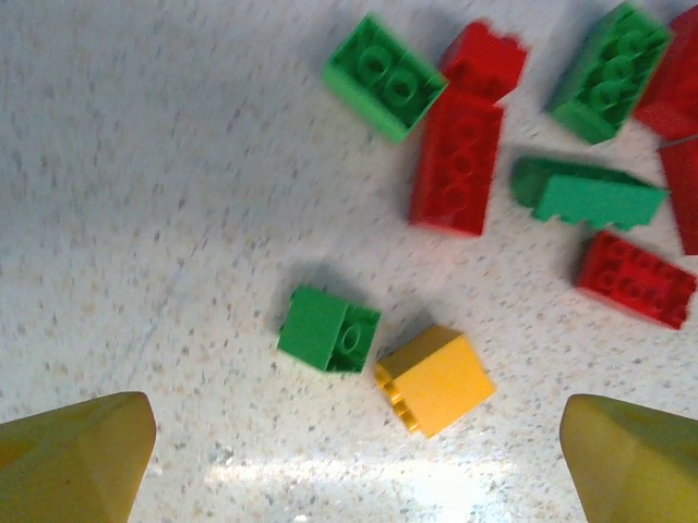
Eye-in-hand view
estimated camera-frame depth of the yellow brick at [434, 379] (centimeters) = 18.5
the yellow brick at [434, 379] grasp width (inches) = 1.8
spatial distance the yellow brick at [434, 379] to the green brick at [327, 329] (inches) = 2.1
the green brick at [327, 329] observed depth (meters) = 0.178
